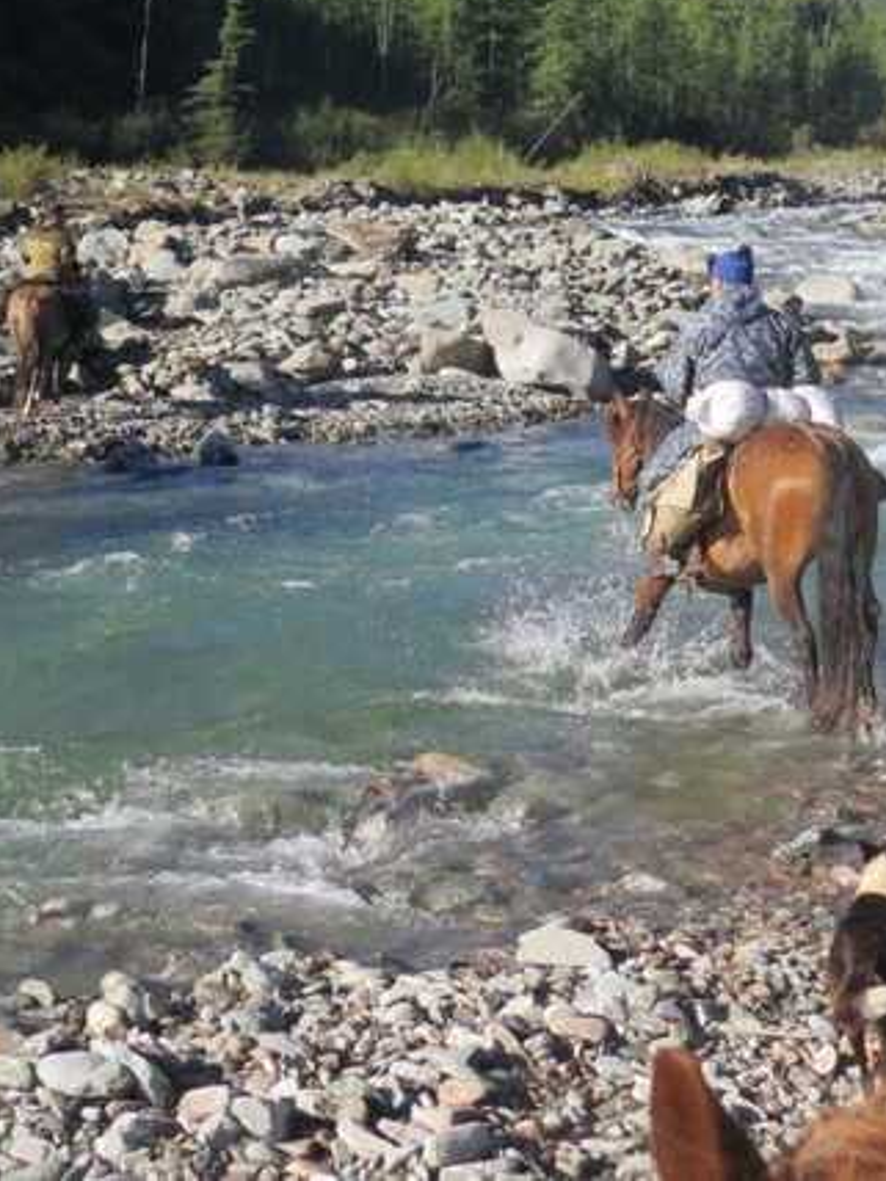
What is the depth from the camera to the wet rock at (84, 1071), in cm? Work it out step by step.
Edges: (35, 1075), (131, 1075)
Physical size across the line of sight ≈ 26.8 cm
Apparent size = 131 - 35 = 96 px
Focal length ≈ 1840 px
Distance from the camera = focal length × physical size / apparent size = 1840 × 26.8 / 96 = 513.7 cm
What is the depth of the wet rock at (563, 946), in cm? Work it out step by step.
Edges: (516, 949), (612, 961)
Physical size across the line of sight ≈ 33.1 cm
Apparent size = √((612 - 516)² + (961 - 949)²) = 97 px
Distance from the camera = focal length × physical size / apparent size = 1840 × 33.1 / 97 = 627.9 cm
